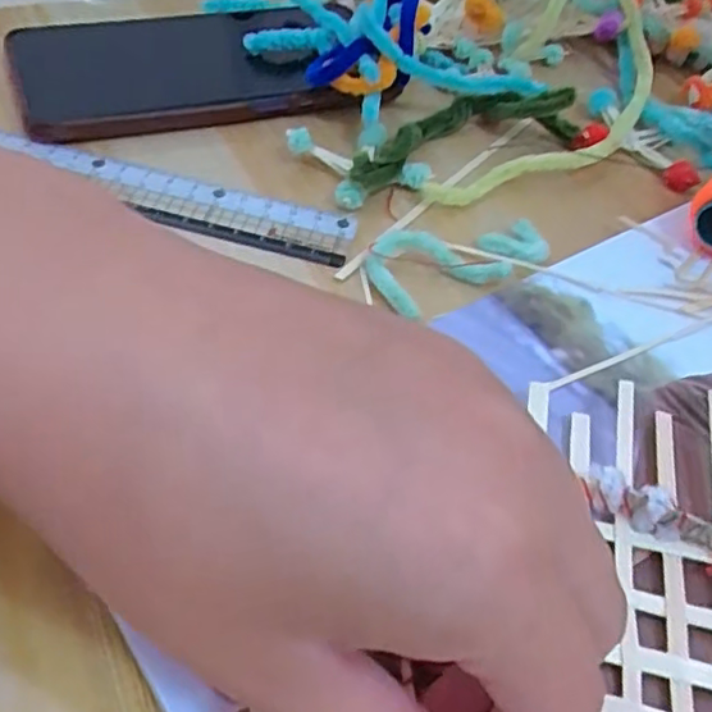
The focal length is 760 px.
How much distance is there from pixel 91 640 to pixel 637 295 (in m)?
0.209

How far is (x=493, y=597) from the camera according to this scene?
0.113m

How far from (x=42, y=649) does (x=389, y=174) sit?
210 millimetres

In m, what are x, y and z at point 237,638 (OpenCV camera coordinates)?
(-0.019, 0.045, 0.121)

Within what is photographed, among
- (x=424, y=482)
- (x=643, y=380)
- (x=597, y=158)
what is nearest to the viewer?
(x=424, y=482)

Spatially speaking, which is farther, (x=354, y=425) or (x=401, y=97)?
(x=401, y=97)

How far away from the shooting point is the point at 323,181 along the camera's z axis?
1.016 feet

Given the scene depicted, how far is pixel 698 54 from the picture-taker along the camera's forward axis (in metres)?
0.405

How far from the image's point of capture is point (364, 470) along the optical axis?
11.2 cm

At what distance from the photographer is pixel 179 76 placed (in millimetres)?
403

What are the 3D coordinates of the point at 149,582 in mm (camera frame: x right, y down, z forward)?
(-32, 35, 118)

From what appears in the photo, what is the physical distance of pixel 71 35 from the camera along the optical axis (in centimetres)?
35.1

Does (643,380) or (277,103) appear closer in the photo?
(643,380)

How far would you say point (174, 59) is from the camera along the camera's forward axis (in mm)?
392

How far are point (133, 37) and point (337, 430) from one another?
1.031ft

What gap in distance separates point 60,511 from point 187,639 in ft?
0.095

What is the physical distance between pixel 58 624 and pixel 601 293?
0.667 ft

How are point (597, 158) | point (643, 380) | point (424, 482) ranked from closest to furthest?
point (424, 482)
point (643, 380)
point (597, 158)

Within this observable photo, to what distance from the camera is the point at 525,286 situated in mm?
269

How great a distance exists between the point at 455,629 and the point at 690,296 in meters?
0.204

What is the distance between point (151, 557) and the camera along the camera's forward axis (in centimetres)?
11.5

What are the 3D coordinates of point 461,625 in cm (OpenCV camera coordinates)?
(1.6, 4.0, 11.3)
